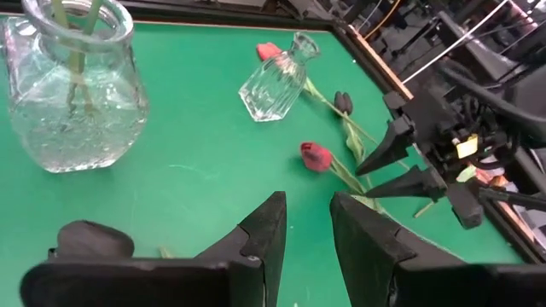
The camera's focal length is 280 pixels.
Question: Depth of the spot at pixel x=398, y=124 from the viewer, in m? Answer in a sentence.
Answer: In camera coordinates, the spot at pixel x=398, y=124 has a depth of 0.329 m.

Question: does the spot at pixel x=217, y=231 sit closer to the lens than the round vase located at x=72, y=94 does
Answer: No

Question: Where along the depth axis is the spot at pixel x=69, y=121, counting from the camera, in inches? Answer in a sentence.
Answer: In this image, the depth of the spot at pixel x=69, y=121 is roughly 6.1 in.

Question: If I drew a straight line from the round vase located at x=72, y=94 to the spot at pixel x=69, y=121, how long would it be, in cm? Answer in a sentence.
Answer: The vector from the round vase located at x=72, y=94 to the spot at pixel x=69, y=121 has a length of 1.8 cm.

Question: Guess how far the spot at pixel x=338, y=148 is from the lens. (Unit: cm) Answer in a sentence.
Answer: The spot at pixel x=338, y=148 is at a depth of 42.7 cm.

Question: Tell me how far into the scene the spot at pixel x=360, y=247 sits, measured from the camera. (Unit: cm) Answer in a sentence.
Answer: Along the camera's viewing axis, the spot at pixel x=360, y=247 is 7.5 cm out.

